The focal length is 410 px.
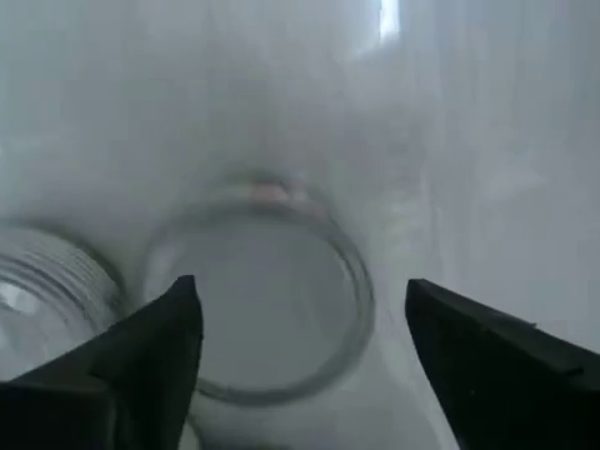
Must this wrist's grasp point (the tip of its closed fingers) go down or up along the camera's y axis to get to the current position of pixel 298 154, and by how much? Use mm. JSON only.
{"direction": "up", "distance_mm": 46}

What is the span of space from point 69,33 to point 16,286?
4.32 inches

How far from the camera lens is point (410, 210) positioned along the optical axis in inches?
6.32

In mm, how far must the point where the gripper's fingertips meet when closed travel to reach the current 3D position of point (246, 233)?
61

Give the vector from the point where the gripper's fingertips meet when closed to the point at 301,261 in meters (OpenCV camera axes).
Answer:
(-0.004, -0.004, 0.058)

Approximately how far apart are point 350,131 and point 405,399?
132mm

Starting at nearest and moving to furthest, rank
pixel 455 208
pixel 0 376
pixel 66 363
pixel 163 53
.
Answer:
pixel 66 363
pixel 163 53
pixel 455 208
pixel 0 376

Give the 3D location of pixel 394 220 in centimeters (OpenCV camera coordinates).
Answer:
(3.7, -0.2, 16.2)

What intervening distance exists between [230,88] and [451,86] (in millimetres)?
77

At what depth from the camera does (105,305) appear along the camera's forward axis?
174mm

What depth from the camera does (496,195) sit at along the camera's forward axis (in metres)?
0.16

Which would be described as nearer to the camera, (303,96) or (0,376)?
(303,96)

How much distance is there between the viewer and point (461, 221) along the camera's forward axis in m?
0.16

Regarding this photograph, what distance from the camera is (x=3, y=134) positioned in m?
0.14

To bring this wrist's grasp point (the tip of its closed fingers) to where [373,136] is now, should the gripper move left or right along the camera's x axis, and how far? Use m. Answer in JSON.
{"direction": "right", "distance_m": 0.022}

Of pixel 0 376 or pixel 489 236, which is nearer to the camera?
pixel 489 236

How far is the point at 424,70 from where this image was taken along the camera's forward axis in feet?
0.46

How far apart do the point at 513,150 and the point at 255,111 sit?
0.313ft

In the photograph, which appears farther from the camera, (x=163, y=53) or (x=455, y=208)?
(x=455, y=208)

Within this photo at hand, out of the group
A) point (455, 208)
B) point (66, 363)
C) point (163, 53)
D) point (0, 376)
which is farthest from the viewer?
point (0, 376)

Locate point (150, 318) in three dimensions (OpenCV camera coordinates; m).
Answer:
(-0.030, 0.018, 0.078)

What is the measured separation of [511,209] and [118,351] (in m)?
0.15

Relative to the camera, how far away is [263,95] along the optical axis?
5.61 inches

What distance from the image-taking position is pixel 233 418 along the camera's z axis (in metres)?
0.20

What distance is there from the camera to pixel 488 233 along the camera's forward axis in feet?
0.54

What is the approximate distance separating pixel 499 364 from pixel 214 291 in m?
0.12

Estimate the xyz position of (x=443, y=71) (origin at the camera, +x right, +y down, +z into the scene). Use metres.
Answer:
(0.049, -0.053, 0.141)
